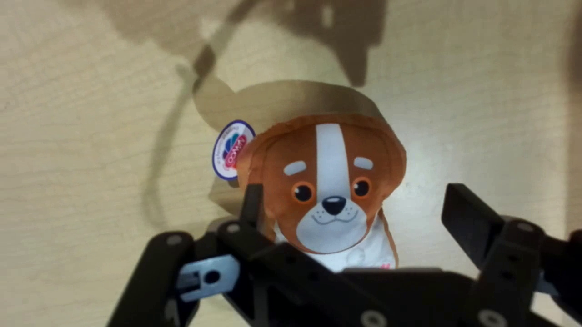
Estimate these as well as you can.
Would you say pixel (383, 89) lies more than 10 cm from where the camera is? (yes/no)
Yes
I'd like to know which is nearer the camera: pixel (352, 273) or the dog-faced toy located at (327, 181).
It looks like pixel (352, 273) is nearer.
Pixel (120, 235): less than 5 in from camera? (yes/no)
No
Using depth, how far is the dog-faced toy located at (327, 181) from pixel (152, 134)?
Somewhere around 0.132 m.
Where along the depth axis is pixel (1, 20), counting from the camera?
The camera is 0.208 m from pixel (1, 20).
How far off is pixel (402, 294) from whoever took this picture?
Approximately 0.087 m.
